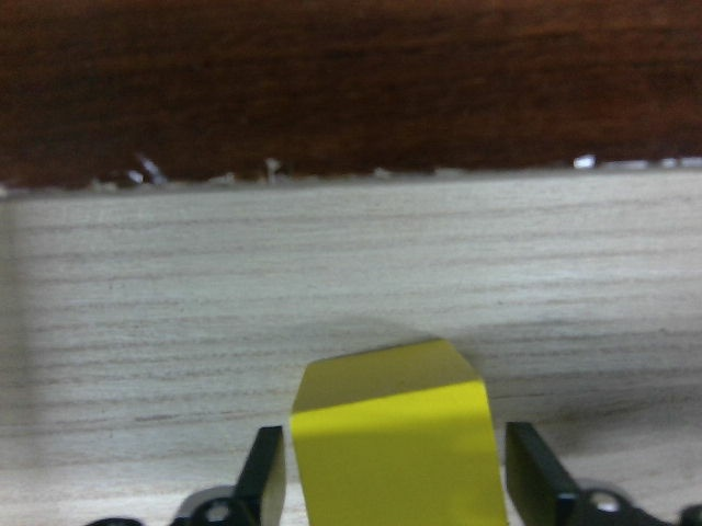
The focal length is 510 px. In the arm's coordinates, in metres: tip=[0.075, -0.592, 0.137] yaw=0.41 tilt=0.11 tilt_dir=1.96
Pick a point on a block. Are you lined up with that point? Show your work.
Block: pixel (393, 437)
Spot straight below the gripper: (393, 447)
Error right in the picture ≈ -0.002 m
Error up in the picture ≈ 0.015 m
Picture right, in the arm's axes = (cos(yaw), sin(yaw)) = (cos(0.41), sin(0.41)) = (0.917, 0.399)
Picture up, in the arm's axes = (-sin(yaw), cos(yaw)) = (-0.399, 0.917)
Move = error right × picture right + error up × picture up = -0.002 × (0.917, 0.399) + 0.015 × (-0.399, 0.917) = (-0.008, 0.013) m
New position = tip + move = (0.075, -0.592) + (-0.008, 0.013) = (0.067, -0.579) m
Distance to move = √((-0.008)² + 0.013²) = 0.015 m
Lined up (within 0.02 m)? 0.015 < 0.02, so yes
